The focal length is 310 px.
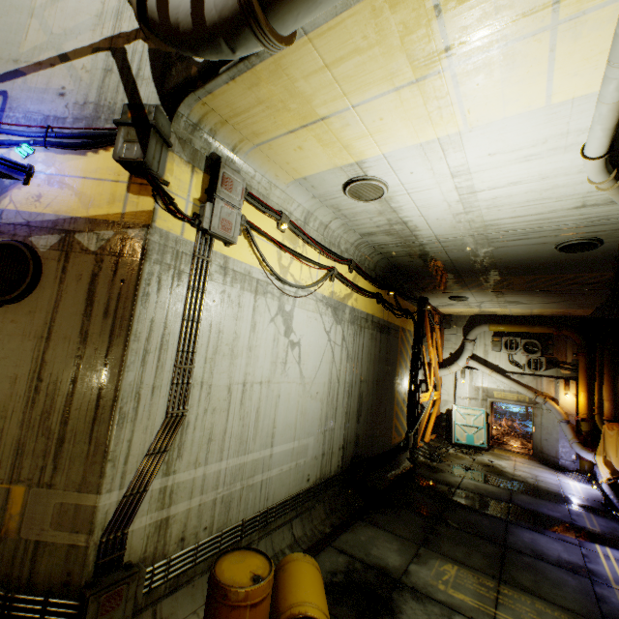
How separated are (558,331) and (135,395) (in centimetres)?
1824

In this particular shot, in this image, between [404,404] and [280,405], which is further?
[404,404]

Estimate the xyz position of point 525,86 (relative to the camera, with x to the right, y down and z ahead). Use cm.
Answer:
(243, -250, 347)

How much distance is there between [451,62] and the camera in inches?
130

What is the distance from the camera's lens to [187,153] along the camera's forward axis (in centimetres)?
446

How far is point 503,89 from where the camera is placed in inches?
139

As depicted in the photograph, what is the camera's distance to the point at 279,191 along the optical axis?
19.7 ft

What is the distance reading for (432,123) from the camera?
4145 mm

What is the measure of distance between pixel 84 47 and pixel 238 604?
754 cm

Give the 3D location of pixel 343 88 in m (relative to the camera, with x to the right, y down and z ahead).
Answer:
(0.42, -2.69, 3.76)

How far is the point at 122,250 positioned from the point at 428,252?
302 inches

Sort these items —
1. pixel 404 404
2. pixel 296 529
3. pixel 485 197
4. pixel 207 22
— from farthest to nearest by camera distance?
pixel 404 404 > pixel 296 529 > pixel 485 197 > pixel 207 22

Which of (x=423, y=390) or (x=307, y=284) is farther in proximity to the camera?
(x=423, y=390)

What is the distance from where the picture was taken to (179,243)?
438cm

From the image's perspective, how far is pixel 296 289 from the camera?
6613 mm

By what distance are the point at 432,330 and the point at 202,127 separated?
49.5ft

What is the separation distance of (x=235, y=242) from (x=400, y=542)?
290 inches

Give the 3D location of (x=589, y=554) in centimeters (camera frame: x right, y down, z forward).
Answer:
(659, 577, 729)

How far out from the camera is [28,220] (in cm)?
405

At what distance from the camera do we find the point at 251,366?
18.2 feet

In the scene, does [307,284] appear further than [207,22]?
Yes

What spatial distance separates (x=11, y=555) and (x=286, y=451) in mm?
4108

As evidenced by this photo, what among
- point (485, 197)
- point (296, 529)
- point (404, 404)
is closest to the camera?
point (485, 197)
